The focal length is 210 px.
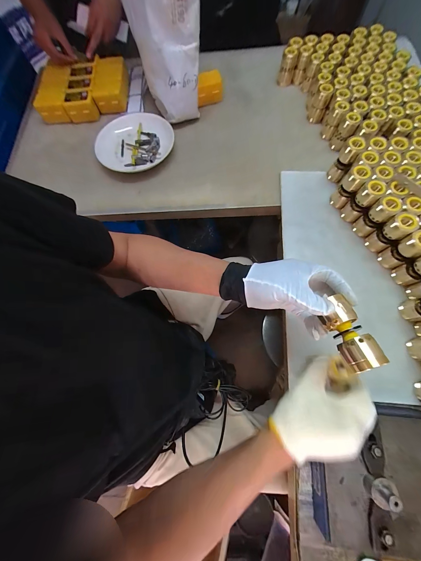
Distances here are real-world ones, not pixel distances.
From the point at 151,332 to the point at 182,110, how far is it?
0.58m

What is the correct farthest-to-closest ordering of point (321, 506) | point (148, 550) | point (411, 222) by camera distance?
point (411, 222), point (321, 506), point (148, 550)

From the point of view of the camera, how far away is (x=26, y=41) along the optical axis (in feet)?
4.11

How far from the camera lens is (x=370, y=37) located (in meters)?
0.58

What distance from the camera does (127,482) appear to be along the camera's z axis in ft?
1.46

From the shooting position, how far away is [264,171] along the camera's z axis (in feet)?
1.83

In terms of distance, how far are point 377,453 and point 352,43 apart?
93.0 cm

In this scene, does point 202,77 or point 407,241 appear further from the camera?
point 202,77

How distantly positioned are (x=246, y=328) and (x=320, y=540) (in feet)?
2.77

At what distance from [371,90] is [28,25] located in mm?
1780

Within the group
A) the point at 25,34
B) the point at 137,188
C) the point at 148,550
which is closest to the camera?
the point at 148,550

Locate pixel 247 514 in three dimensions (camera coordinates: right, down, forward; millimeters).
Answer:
(145, 908, 829)

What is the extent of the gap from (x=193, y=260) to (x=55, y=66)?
0.76 metres

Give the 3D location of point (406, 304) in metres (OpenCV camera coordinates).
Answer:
(0.381, 0.046, 0.416)

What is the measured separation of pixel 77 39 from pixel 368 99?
80.7cm

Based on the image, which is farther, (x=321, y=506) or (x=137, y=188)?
(x=137, y=188)

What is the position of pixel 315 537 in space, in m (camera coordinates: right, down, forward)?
(0.166, 0.408, 0.339)

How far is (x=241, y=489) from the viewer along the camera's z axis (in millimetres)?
277

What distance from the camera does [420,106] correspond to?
49.7 centimetres

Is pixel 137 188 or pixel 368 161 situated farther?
pixel 137 188

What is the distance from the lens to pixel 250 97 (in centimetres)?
64.1

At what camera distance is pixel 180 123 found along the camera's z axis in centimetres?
59.1

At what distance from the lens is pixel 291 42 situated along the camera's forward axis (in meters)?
0.57
